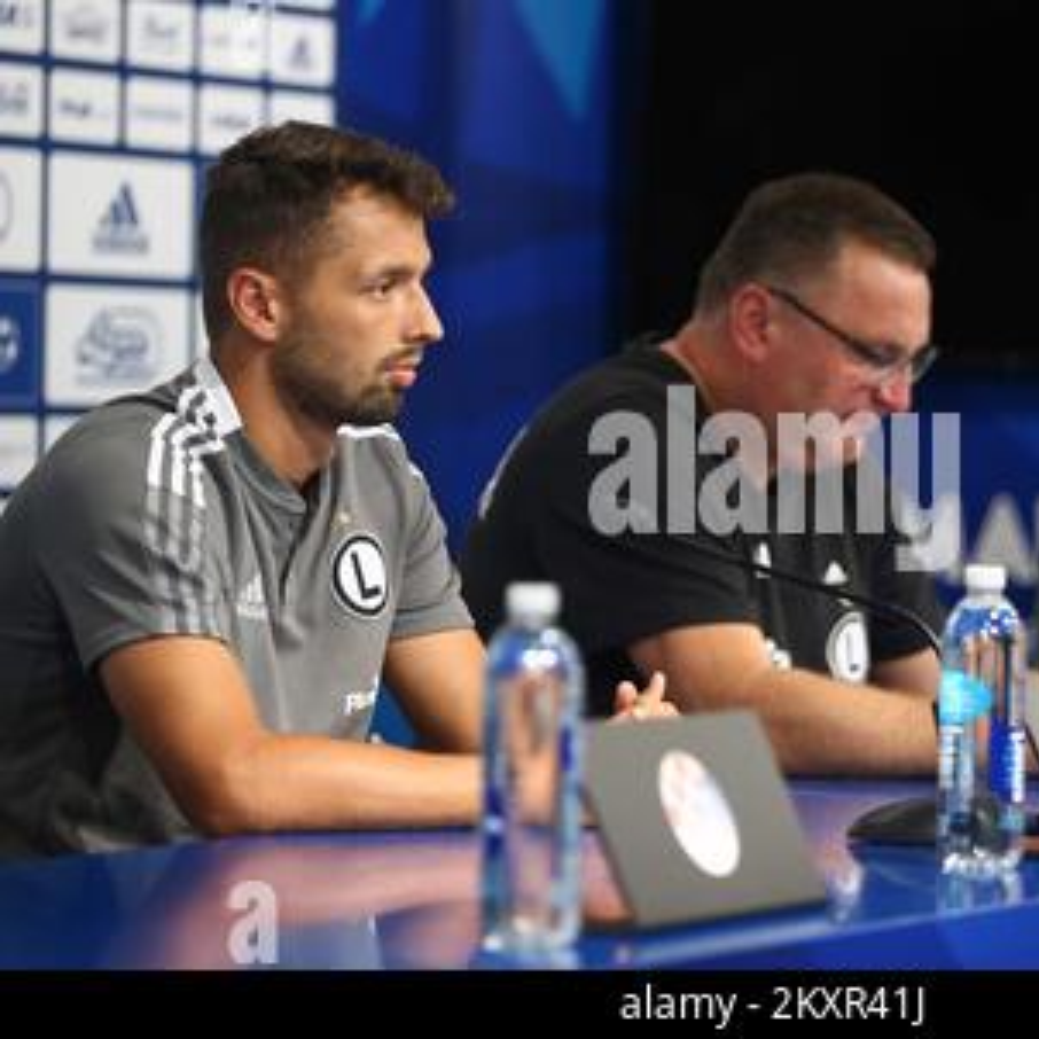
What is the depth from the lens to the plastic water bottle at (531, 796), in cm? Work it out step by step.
Opposite edges: (536, 582), (529, 961)
True size across the line of sight ≈ 24.3 cm
Size in pixels = √((536 − 529)² + (961 − 582)²) = 379 px
Focal length ≈ 5290 px
Depth = focal length × true size / size in pixels = 5290 × 24.3 / 379 = 339.2 cm
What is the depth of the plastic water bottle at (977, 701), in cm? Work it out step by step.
Opposite edges: (980, 563), (978, 876)
True size across the line of sight ≈ 25.8 cm
Size in pixels = √((980 − 978)² + (876 − 563)²) = 313 px
Depth = focal length × true size / size in pixels = 5290 × 25.8 / 313 = 436.0 cm
